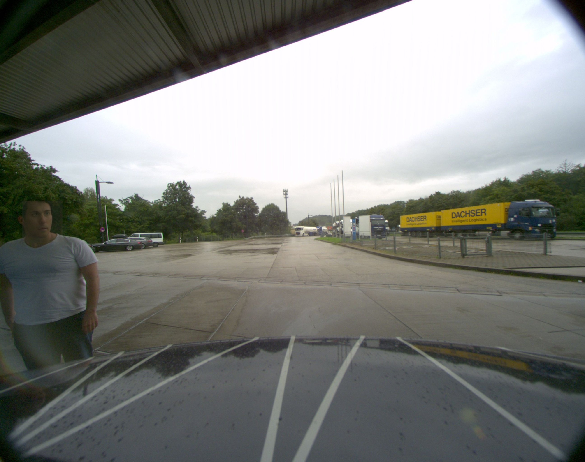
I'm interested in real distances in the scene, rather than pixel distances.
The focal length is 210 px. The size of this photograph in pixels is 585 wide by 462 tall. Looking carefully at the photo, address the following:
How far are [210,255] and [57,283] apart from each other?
14.7 m

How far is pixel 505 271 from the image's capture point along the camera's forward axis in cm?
671

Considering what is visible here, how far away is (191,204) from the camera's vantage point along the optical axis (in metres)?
45.3

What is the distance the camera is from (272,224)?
64.0 m

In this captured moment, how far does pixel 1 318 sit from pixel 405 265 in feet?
34.2

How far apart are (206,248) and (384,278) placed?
2075 centimetres

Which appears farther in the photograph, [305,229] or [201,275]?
[305,229]

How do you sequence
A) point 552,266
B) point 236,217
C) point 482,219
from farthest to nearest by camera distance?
point 236,217 → point 482,219 → point 552,266

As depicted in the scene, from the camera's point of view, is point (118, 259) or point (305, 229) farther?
point (305, 229)

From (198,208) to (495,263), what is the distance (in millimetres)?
50282

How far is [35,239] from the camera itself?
1.47m

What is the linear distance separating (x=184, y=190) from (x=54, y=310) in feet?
162

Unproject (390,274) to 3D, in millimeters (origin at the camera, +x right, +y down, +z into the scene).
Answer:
(3489, 1488, 7383)

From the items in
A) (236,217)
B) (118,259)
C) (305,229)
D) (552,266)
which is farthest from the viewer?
(305,229)

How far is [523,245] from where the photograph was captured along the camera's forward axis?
8.69 meters

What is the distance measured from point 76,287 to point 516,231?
3150 cm

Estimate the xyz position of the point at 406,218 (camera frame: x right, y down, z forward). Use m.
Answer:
(19.98, -2.71, 36.50)

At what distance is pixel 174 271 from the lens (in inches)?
364

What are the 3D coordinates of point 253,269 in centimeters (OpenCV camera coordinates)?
(-178, 160, 917)

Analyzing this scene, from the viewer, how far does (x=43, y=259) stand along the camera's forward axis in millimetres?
1489

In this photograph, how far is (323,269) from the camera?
8.71 metres

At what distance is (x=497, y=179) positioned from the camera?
4078 cm

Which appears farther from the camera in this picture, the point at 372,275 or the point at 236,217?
the point at 236,217
